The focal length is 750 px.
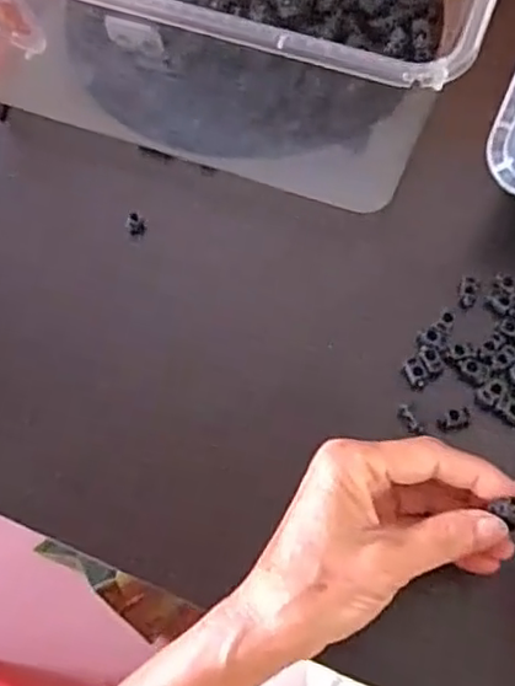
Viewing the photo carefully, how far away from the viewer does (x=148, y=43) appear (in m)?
0.343

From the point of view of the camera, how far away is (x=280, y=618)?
0.961 feet

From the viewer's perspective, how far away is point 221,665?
0.959ft

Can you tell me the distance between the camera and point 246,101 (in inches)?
17.37

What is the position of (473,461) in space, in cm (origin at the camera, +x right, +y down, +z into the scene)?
(9.0, 4.9, 31.2)

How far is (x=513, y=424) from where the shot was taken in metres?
0.374

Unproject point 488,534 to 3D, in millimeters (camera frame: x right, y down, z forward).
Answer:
(95, 78, 309)

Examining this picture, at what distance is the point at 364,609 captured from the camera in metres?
0.300

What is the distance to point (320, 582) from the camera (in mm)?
294

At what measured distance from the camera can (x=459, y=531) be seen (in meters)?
0.307

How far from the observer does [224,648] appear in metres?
0.294
